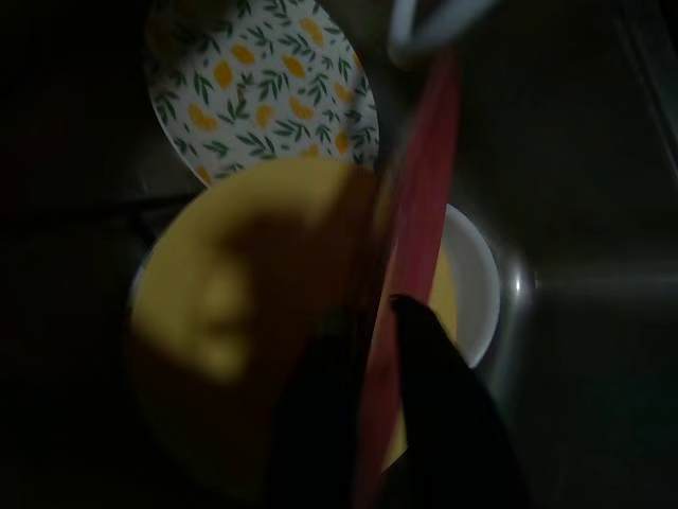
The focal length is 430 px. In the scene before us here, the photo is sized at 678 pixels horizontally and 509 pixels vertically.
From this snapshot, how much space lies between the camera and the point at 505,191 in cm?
42.5

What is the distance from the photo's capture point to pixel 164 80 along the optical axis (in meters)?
0.254

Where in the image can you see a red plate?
(418, 212)

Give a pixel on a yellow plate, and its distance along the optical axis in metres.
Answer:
(234, 351), 0.220 metres

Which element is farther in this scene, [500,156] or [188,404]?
[500,156]

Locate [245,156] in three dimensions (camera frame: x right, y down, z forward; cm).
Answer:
(-6.3, -6.0, 28.2)

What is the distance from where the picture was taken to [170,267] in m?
0.207

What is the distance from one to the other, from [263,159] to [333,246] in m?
0.078

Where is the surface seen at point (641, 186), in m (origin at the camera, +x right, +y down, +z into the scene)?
(0.256, -0.052, 0.363)

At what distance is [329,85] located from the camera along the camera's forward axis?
338mm

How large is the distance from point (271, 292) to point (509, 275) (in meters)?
0.329

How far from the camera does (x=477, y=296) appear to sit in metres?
0.324

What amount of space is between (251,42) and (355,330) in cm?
26.5

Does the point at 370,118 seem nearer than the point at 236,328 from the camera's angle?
No

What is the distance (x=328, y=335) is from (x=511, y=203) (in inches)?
15.26

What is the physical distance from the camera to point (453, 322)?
1.046 ft

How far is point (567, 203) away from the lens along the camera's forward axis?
40.7cm

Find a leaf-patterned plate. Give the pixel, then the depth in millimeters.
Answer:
(266, 86), 303 millimeters

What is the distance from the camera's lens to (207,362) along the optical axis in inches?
8.29
